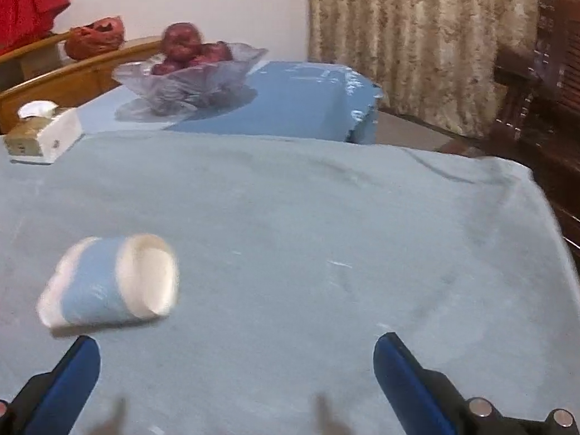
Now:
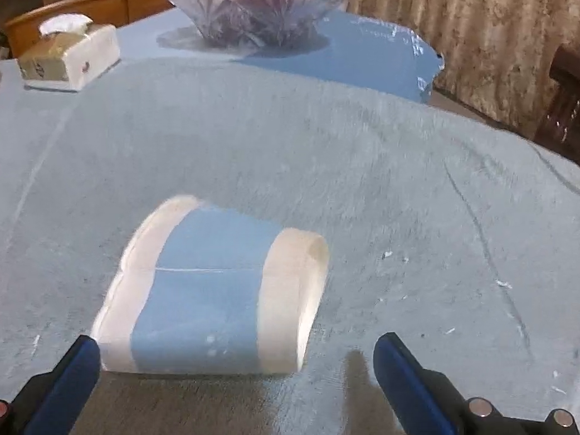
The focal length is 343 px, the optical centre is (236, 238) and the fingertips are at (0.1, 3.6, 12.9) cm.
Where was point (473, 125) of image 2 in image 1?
[345, 147]
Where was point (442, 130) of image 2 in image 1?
[312, 158]
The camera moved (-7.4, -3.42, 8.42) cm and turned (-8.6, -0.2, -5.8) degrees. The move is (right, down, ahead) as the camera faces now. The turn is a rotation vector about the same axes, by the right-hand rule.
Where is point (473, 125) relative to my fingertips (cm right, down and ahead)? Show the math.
Same point in image 1: (345, 147)
Lens distortion: too large to triangulate
Estimated depth ≈ 22.2 cm
Right of the camera ≈ 19.7 cm
Down from the camera ≈ -9.4 cm
From the fingertips = (right, down, depth) − fingertips = (19.7, -9.4, 22.2) − (0.1, 3.6, 12.9) = (19.6, -13.0, 9.3) cm
Is that point where the fingertips would close? no
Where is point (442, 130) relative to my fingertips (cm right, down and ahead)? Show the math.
Same point in image 1: (312, 158)
Lens distortion: too large to triangulate
Estimated depth ≈ 22.0 cm
Right of the camera ≈ 15.9 cm
Down from the camera ≈ -8.3 cm
From the fingertips = (right, down, depth) − fingertips = (15.9, -8.3, 22.0) − (0.1, 3.6, 12.9) = (15.8, -11.9, 9.1) cm
Is that point where the fingertips would close? no
